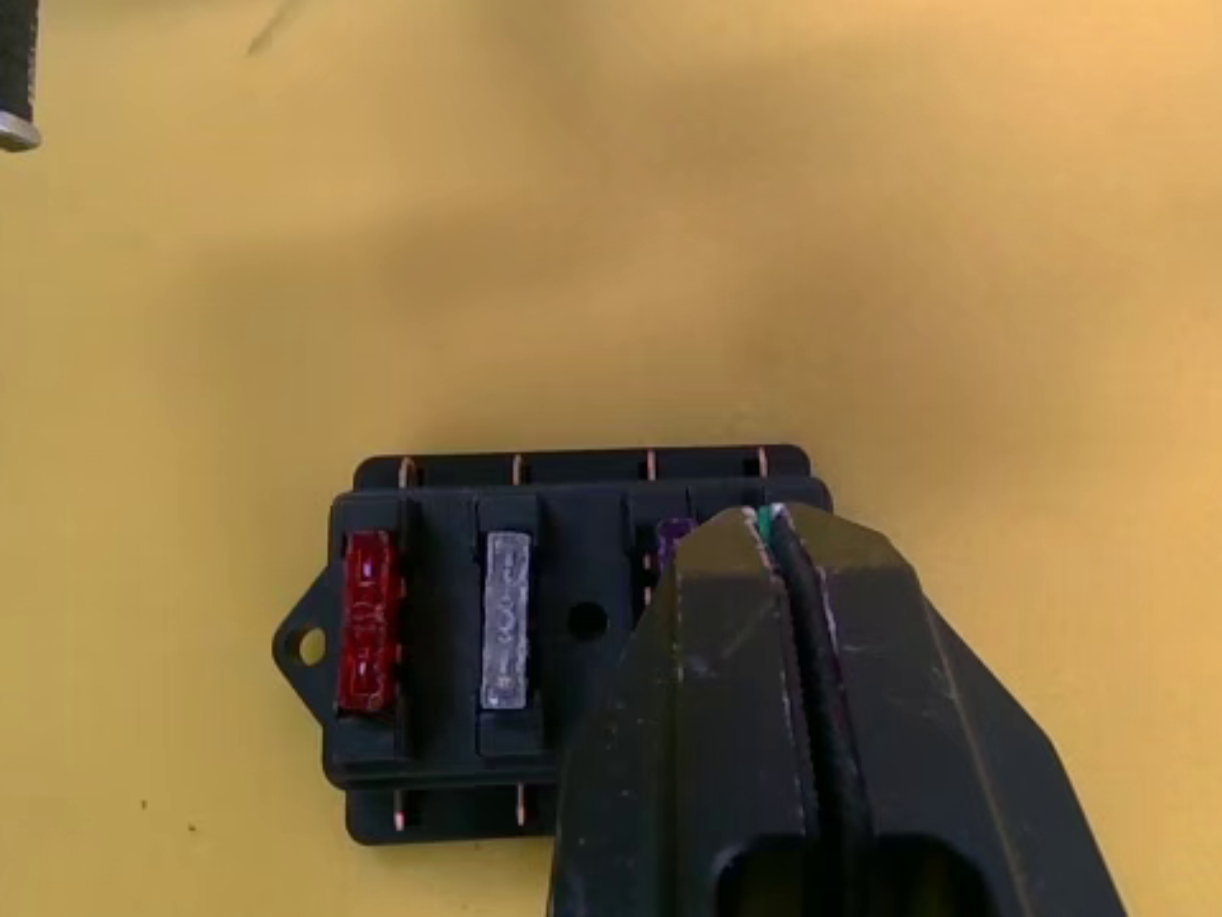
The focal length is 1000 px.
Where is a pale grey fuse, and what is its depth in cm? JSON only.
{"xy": [506, 547], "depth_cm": 12.6}
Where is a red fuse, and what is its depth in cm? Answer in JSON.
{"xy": [369, 598], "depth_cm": 12.1}
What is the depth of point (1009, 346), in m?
0.144
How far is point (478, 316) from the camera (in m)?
0.150
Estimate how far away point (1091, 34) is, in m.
0.162
